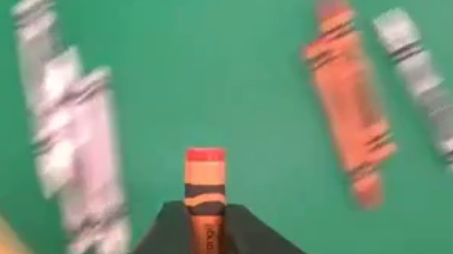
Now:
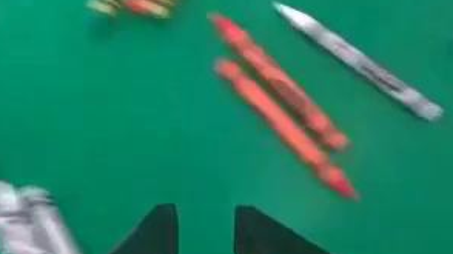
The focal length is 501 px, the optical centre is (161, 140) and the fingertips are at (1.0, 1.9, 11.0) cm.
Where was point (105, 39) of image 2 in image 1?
out of view
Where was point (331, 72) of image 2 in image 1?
[397, 93]
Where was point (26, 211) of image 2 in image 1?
[82, 94]
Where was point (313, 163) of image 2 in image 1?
[351, 163]
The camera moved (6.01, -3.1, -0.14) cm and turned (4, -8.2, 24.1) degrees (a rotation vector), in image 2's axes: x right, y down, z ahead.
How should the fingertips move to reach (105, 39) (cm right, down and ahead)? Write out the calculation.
In image 1: out of view, so can't triangulate
Depth ≈ 26.9 cm
Right of the camera = (x - centre x) · depth / focal length = (105 - 161) · 26.9 / 501 = -3.0 cm
Down from the camera = (y - centre y) · depth / focal length = (39 - 140) · 26.9 / 501 = -5.4 cm
From the fingertips = (right, down, depth) - fingertips = (-3.0, -5.4, 26.9) - (1.0, 1.9, 11.0) = (-4.0, -7.3, 15.9) cm
Between the fingers? no
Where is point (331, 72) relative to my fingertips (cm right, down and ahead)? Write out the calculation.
In image 1: (397, 93)
Lens distortion: small
Without the rotation = (397, 93) rotated by (-4, 8.2, -24.1) degrees = (450, 11)
Parallax in x = 450 - 331 = 119 px
Pixels from centre = 450 - 161 = 289 px
Depth = (focal length · move right - pixels from centre · move ahead) / parallax = (501 · 6.01 - 289 · (-0.14)) / 119 = (3011.01 - (-40.46)) / 119 = 3051.47 / 119 = 25.6 cm
Right of the camera = (x - centre x) · depth / focal length = (331 - 161) · 25.6 / 501 = 8.7 cm
Down from the camera = (y - centre y) · depth / focal length = (72 - 140) · 25.6 / 501 = -3.5 cm
From the fingertips = (right, down, depth) - fingertips = (8.7, -3.5, 25.6) - (1.0, 1.9, 11.0) = (7.7, -5.4, 14.6) cm
Between the fingers? no
